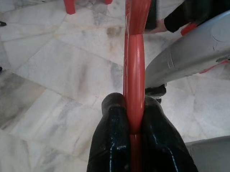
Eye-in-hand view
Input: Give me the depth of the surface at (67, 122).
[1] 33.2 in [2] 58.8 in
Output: [1]
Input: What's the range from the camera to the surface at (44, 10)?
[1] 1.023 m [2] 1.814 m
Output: [1]
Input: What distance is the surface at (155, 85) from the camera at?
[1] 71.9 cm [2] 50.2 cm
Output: [2]
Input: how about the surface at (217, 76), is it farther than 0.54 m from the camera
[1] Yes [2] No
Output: [1]
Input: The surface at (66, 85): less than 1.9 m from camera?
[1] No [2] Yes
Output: [2]
